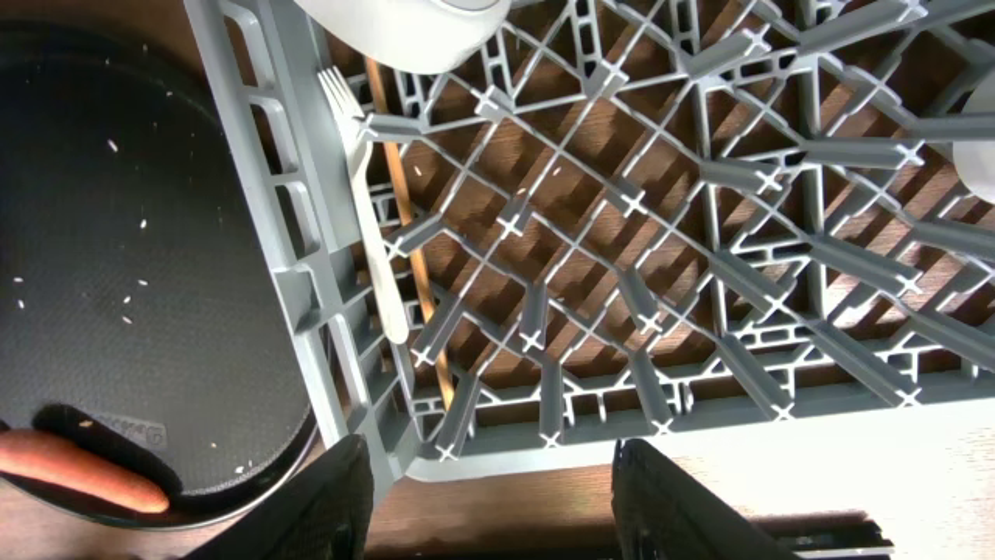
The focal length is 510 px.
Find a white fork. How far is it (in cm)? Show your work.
Position in the image: (347, 109)
Opposite edges: (333, 67), (403, 341)
Size in the image = sqrt((403 - 333)^2 + (341 - 67)^2) = 283 px
Actual size ≈ 16.0 cm
Distance = focal length * actual size / size in the image = 510 * 16.0 / 283 = 28.8 cm
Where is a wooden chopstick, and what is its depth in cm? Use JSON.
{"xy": [395, 165], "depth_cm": 28.5}
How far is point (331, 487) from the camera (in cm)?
7.3
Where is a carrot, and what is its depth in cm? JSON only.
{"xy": [42, 458], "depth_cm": 37.7}
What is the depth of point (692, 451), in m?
0.31
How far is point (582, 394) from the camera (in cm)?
31.9
